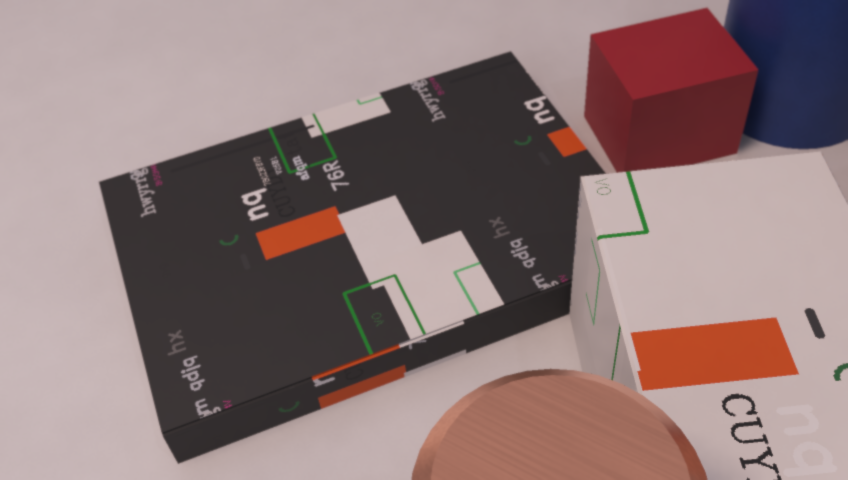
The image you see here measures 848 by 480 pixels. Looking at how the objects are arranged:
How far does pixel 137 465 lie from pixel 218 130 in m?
0.167

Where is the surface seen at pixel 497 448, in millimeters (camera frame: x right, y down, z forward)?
(13, 37, 169)

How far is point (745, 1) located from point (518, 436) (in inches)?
10.33

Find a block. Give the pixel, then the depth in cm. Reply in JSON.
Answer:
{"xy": [668, 92], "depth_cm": 36.2}

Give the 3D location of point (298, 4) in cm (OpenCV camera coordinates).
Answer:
(-6.5, -12.2, 49.2)

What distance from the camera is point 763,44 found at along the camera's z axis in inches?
14.65

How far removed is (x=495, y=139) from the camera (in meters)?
0.387

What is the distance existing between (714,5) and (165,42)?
275 mm

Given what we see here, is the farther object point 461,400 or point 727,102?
point 727,102

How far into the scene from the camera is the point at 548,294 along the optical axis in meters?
0.337

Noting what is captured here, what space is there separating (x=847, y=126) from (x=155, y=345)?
0.289m

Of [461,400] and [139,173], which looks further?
[139,173]

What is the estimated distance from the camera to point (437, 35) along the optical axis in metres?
0.467

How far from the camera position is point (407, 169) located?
37.9 cm

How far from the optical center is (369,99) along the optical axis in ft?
1.341

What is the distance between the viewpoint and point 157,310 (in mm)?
341

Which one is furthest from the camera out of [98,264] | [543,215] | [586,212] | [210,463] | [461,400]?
[98,264]

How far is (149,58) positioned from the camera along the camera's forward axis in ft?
1.543
